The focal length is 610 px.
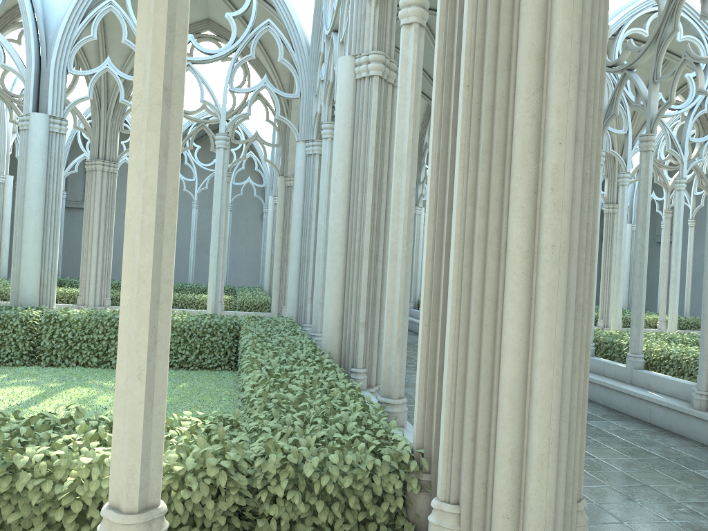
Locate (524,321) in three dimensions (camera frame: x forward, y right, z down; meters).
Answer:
(2.60, 0.72, 0.24)

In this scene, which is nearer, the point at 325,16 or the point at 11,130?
the point at 325,16

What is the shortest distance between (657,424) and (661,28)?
5.67m

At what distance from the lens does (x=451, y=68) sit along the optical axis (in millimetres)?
3153

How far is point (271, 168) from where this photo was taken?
23.2m

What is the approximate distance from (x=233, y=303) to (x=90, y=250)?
3605 millimetres

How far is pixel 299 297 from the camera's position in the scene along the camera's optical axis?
11.0m

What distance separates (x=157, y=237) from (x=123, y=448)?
0.86m

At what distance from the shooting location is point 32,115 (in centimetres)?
996

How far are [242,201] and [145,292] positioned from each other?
25.9m

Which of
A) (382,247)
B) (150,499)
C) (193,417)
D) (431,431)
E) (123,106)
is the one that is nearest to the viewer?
(150,499)

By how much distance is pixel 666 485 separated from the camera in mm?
5644

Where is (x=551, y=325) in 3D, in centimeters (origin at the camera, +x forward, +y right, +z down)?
(253, 82, 25)

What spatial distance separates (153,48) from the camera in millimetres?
2444

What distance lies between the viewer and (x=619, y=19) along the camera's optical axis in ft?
39.7

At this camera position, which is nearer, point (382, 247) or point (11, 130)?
point (382, 247)

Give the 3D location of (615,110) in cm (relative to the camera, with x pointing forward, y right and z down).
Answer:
(1004, 428, -254)

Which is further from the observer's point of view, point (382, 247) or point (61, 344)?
point (61, 344)

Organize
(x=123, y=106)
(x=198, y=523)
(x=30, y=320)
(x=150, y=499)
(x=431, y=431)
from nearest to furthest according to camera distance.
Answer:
(x=150, y=499)
(x=198, y=523)
(x=431, y=431)
(x=30, y=320)
(x=123, y=106)

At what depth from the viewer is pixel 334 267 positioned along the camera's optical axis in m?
6.46

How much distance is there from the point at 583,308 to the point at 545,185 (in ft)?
2.06

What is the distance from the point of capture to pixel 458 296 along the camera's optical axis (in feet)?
9.01

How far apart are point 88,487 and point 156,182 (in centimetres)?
144
